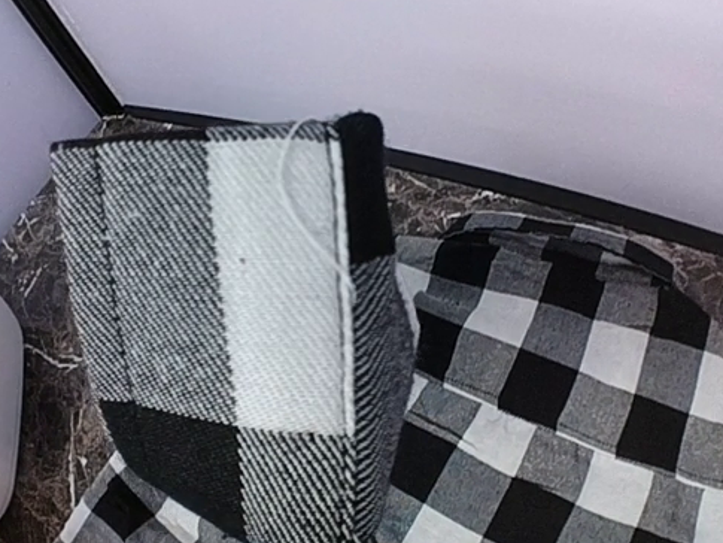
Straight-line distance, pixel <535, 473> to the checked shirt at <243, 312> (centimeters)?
26.1
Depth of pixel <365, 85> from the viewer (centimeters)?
41.7
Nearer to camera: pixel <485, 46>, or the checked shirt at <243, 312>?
checked shirt at <243, 312>
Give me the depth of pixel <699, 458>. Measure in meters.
0.248
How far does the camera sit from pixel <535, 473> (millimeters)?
270
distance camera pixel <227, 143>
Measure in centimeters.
6.3
